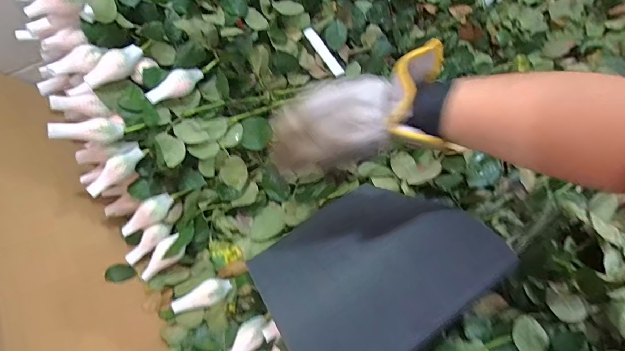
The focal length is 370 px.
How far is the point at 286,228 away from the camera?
22.21 inches

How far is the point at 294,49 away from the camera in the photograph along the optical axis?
0.595 metres

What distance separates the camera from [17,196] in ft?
1.589

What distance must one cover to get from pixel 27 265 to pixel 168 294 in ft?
0.558

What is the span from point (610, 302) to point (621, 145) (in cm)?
23.4

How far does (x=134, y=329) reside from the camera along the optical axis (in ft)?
1.570

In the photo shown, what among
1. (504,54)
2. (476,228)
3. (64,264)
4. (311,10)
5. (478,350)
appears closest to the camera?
(476,228)

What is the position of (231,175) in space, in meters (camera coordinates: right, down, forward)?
(-0.121, 0.000, 0.548)

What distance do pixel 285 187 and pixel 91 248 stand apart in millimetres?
285

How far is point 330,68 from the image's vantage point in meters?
0.607

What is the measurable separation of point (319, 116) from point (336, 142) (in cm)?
2.8

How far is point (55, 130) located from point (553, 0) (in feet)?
3.037

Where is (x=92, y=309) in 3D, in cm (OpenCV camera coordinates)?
(-27.3, 16.6, 45.8)

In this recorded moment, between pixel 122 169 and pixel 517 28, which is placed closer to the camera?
pixel 122 169

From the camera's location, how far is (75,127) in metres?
0.467

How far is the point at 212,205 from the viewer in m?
0.560

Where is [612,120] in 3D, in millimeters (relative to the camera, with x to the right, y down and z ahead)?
(221, -40, 271)

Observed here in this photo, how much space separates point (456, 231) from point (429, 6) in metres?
0.565

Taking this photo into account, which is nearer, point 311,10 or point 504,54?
point 311,10

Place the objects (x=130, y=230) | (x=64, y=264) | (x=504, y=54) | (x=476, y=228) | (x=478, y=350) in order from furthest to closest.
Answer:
1. (x=504, y=54)
2. (x=130, y=230)
3. (x=64, y=264)
4. (x=478, y=350)
5. (x=476, y=228)

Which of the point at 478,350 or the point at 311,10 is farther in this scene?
the point at 311,10

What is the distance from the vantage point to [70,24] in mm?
501

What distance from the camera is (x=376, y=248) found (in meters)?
0.380
